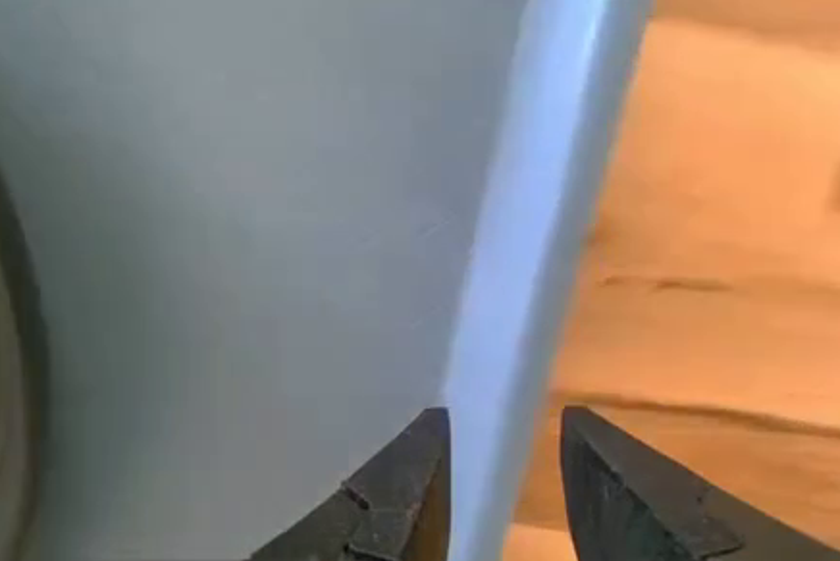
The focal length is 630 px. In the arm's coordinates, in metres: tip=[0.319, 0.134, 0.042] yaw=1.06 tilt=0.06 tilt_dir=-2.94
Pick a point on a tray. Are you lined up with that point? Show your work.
Tray: pixel (526, 267)
Where the gripper would land: (503, 340)
Gap right in the picture: about 0.005 m
Gap up in the picture: about 0.019 m
Picture right, in the arm's axes = (cos(yaw), sin(yaw)) = (cos(1.06), sin(1.06)) = (0.489, 0.872)
Picture up, in the arm's axes = (-sin(yaw), cos(yaw)) = (-0.872, 0.489)
Move = gap right * picture right + gap up * picture up = 0.005 * (0.489, 0.872) + 0.019 * (-0.872, 0.489) = (-0.014, 0.014) m
Target = tip + move = (0.319, 0.134) + (-0.014, 0.014) = (0.305, 0.148) m
Length of the move = sqrt((-0.014)^2 + 0.014^2) = 0.01980 m
Lined up (within 0.02 m)? 0.01980 < 0.02, so yes
